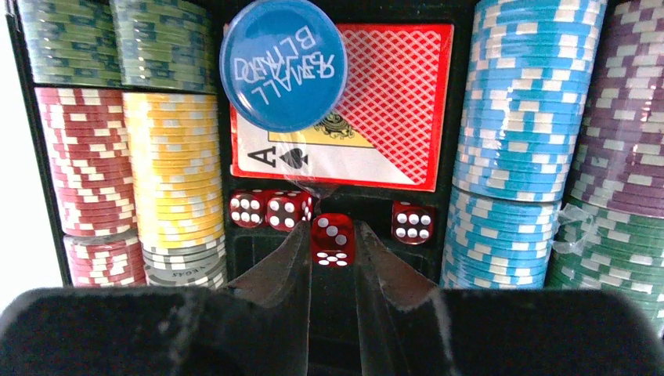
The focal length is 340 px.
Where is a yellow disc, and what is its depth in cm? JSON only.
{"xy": [132, 121], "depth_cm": 13.8}
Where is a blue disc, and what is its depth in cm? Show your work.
Position in the image: (282, 55)
Opposite edges: (220, 66), (347, 66)
Apparent size = 347 - 220 = 127 px
Real size ≈ 5.0 cm
Distance from the camera = focal length × real size / apparent size = 340 × 5.0 / 127 = 13.4 cm
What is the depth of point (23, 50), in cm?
15.5
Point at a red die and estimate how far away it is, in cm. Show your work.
Position in the image: (333, 231)
Opposite edges: (332, 214), (332, 266)
Apparent size = 266 - 214 = 52 px
Real size ≈ 2.2 cm
Distance from the camera = focal length × real size / apparent size = 340 × 2.2 / 52 = 14.4 cm
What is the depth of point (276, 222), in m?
0.159
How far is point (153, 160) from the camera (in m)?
0.140
